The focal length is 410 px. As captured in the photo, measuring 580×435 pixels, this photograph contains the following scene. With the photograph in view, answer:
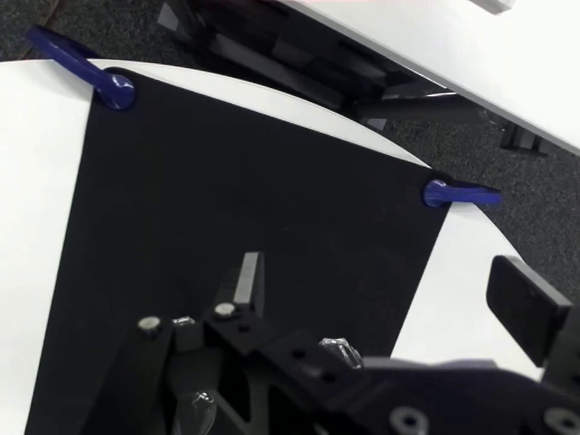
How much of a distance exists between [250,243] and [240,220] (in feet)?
0.087

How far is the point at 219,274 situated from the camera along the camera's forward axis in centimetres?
43.3

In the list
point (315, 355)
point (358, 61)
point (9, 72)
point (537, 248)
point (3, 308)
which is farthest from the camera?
point (537, 248)

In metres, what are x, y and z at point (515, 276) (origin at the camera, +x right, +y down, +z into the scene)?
(0.079, 0.021, 0.144)

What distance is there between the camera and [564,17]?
401 mm

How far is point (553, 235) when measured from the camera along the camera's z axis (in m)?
1.316

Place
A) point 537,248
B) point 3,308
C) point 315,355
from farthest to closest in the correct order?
point 537,248 > point 3,308 > point 315,355

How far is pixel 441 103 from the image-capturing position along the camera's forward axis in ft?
1.940

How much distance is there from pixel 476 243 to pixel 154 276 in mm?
352

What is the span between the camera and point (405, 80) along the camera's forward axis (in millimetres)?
879

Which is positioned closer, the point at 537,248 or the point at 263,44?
the point at 263,44

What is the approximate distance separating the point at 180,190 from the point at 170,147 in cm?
4.2

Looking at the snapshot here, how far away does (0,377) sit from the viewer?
0.429 meters

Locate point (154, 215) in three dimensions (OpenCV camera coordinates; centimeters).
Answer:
(-13.3, -0.2, 41.0)

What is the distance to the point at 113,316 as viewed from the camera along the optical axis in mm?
429

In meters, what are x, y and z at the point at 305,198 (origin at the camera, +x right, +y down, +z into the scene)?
(0.016, -0.020, 0.425)

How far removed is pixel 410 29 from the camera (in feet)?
1.250

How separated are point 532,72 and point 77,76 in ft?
1.420

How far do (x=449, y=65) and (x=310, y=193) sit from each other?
7.10 inches

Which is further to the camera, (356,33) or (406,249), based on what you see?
(406,249)

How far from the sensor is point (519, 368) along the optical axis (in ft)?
1.684

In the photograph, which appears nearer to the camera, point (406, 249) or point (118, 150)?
point (118, 150)

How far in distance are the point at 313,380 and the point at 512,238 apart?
1.398 meters
